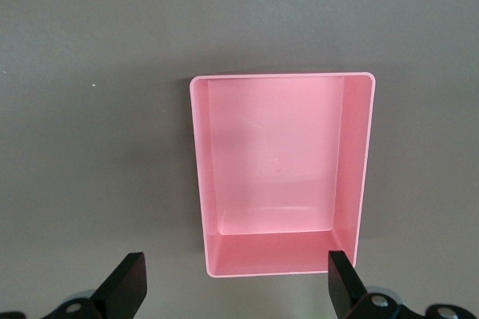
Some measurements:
Compared with the jaws, the pink bin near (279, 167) is off to the right.
Depth-wise, along the approach, the pink bin lies in front of the fingers by 14.9 inches.
